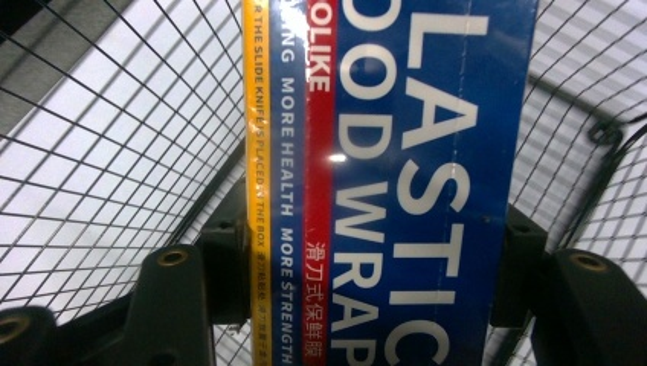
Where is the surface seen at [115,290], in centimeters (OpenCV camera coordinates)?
(-12.9, 6.7, 20.5)

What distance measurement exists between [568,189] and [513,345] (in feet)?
0.328

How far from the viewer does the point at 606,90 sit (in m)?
0.212

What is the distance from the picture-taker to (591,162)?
0.675 feet

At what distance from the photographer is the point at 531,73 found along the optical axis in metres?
0.220

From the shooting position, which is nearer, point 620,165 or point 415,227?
point 415,227

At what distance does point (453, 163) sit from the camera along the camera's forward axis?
0.055 meters

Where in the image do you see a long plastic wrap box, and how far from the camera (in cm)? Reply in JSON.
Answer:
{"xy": [397, 183], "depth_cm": 5.5}

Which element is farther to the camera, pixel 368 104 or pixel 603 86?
pixel 603 86

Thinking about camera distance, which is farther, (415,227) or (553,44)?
(553,44)

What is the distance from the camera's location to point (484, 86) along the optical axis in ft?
0.176

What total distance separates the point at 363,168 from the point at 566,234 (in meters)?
0.202

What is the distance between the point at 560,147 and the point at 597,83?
0.047m

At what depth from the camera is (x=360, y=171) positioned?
5.5 centimetres

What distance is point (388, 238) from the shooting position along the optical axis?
0.057 m

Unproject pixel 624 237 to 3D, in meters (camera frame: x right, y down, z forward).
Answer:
(0.182, 0.032, 0.198)

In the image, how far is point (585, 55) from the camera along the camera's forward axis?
0.219 metres
